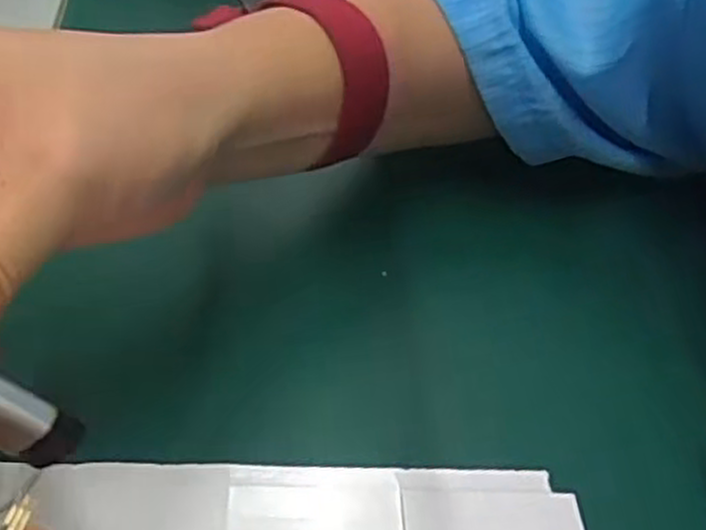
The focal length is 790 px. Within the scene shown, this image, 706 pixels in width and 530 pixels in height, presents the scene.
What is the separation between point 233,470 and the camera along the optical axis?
9.34 inches

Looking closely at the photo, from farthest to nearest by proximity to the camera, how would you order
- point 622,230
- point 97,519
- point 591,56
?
point 622,230 > point 591,56 > point 97,519

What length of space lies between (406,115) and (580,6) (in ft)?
0.221

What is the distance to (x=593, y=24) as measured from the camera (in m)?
0.264

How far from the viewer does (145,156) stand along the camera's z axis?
0.584ft

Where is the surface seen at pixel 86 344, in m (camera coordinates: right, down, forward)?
(-0.095, 0.028, 0.277)

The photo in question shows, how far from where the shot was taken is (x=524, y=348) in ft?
0.989

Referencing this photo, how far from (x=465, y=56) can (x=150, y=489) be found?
0.169 metres

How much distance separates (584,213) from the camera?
1.035 feet

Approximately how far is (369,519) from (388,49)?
0.141 m

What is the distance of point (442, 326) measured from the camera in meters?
0.306

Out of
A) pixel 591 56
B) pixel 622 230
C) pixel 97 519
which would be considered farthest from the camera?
pixel 622 230

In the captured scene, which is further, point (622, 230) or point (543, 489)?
point (622, 230)

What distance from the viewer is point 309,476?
23.8 centimetres

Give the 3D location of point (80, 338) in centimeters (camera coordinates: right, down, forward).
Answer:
(-9.7, 2.6, 27.6)

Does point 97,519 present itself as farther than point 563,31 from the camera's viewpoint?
No

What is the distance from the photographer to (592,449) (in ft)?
0.900

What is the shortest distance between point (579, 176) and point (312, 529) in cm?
17.1

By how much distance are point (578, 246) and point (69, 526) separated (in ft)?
0.671

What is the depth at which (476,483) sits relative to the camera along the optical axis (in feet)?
0.789

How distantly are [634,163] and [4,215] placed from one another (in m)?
0.226

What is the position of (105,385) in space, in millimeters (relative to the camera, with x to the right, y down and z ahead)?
(-88, 42, 279)

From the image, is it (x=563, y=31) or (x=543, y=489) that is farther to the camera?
(x=563, y=31)
